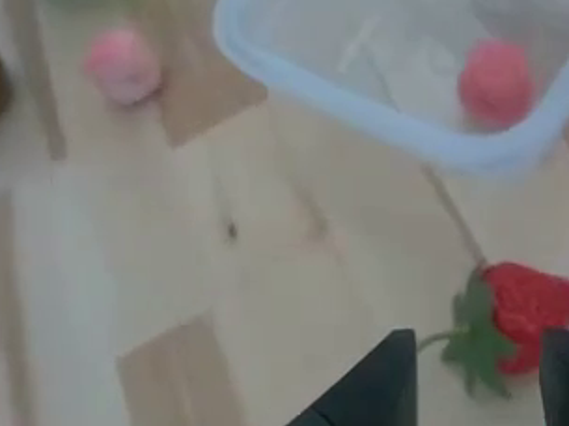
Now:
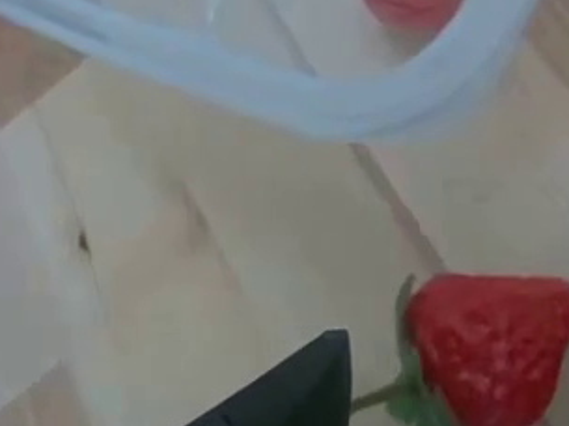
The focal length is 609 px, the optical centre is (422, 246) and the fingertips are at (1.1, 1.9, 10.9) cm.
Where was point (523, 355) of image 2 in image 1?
[546, 318]
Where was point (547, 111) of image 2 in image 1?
[568, 179]
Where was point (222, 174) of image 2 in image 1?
[343, 195]
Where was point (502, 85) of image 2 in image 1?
[543, 163]
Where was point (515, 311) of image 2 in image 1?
[542, 286]
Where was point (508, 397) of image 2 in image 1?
[535, 341]
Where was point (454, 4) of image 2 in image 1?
[518, 109]
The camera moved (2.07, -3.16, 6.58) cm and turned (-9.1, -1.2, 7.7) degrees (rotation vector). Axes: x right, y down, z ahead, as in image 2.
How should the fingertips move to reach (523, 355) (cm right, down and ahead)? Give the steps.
In image 1: (546, 318)
Lens distortion: small
Corrected for the turn = (546, 318) rotated by (9.1, 1.2, -7.7) degrees = (561, 203)
Disparity in y = 203 - 355 = -152 px
Pixels from centre = 203 - 246 = -43 px
Depth = (focal length * move down - pixels from centre * move ahead) / disparity = (609 * (-3.16) - (-43) * 6.58) / (-152) = (-1924.44 - (-282.94)) / (-152) = -1641.5 / (-152) = 10.8 cm
Right of the camera = (x - centre x) * depth / focal length = (523 - 422) * 10.8 / 609 = 1.8 cm
Down from the camera = (y - centre y) * depth / focal length = (355 - 246) * 10.8 / 609 = 1.9 cm
Offset = (right, down, depth) - fingertips = (1.8, 1.9, 10.8) - (1.1, 1.9, 10.9) = (0.7, 0.0, -0.1) cm
Between the fingers? yes
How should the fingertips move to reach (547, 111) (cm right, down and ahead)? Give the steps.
In image 1: (568, 179)
Lens distortion: small
Corrected for the turn = (568, 179) rotated by (9.1, 1.2, -7.7) degrees = (569, 57)
Disparity in y = 57 - 111 = -54 px
Pixels from centre = 57 - 246 = -189 px
Depth = (focal length * move down - pixels from centre * move ahead) / disparity = (609 * (-3.16) - (-189) * 6.58) / (-54) = (-1924.44 - (-1243.62)) / (-54) = -680.82 / (-54) = 12.6 cm
Right of the camera = (x - centre x) * depth / focal length = (547 - 422) * 12.6 / 609 = 2.6 cm
Down from the camera = (y - centre y) * depth / focal length = (111 - 246) * 12.6 / 609 = -2.8 cm
Offset = (right, down, depth) - fingertips = (2.6, -2.8, 12.6) - (1.1, 1.9, 10.9) = (1.5, -4.7, 1.7) cm
Between the fingers? no
